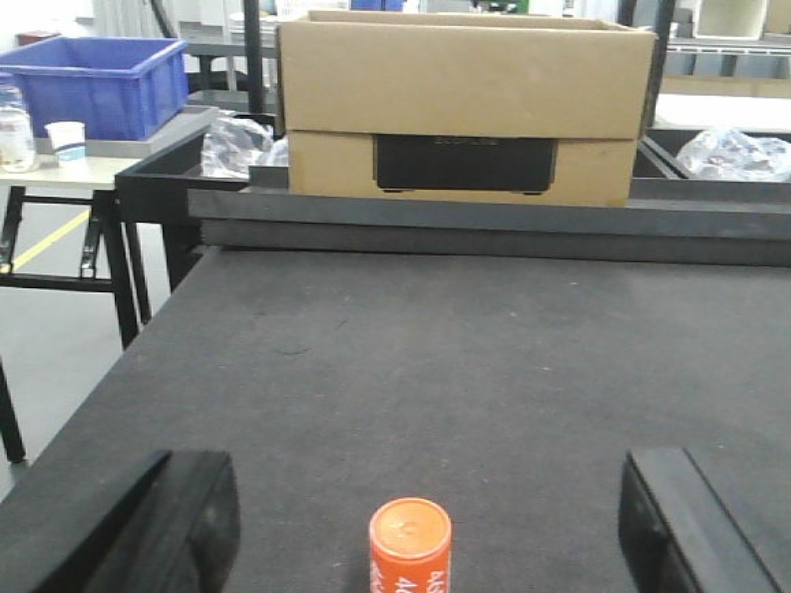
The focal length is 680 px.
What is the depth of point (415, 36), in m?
0.810
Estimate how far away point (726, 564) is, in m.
0.084
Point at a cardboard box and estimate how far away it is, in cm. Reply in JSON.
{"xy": [481, 108], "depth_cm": 84.9}
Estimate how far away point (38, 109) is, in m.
1.383
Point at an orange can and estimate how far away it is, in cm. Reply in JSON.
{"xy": [411, 529], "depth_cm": 37.2}
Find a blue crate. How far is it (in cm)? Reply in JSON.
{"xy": [123, 88], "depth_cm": 135.4}
